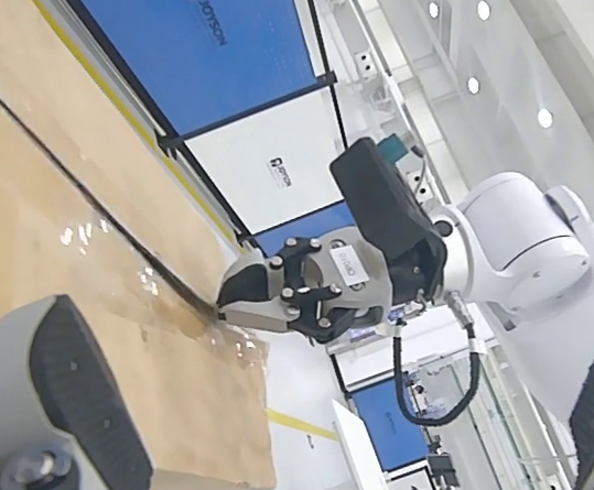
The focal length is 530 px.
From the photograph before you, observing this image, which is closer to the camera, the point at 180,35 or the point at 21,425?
the point at 21,425

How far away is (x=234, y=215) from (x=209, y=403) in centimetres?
401.7

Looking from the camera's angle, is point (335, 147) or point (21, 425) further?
point (335, 147)

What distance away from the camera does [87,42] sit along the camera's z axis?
2772 millimetres

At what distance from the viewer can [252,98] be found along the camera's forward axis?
3303 mm

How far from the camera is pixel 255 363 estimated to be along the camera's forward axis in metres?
0.42

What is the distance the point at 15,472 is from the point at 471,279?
350 mm

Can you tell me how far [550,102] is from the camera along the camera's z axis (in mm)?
6180

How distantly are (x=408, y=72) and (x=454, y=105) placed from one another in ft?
2.56

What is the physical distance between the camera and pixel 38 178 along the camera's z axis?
0.734 ft

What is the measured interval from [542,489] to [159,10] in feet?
20.92

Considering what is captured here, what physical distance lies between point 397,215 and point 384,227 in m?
0.01

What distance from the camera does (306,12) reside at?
2.88 meters

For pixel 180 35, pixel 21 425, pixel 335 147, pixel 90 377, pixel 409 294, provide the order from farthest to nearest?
1. pixel 335 147
2. pixel 180 35
3. pixel 409 294
4. pixel 90 377
5. pixel 21 425

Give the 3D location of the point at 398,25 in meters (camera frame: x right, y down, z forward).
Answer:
(1.398, -2.997, 7.480)

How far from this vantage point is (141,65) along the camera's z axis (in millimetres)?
2942

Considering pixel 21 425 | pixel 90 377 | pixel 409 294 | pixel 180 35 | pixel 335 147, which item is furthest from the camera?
pixel 335 147

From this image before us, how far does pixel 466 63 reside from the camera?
7.15 meters

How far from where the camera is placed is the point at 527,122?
6331 millimetres

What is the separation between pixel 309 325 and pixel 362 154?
0.12 metres

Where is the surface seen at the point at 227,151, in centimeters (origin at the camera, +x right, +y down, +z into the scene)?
(-45.1, -61.5, 364.4)

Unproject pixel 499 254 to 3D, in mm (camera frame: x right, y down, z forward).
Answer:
(153, 7, 389)

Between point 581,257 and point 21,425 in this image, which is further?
point 581,257
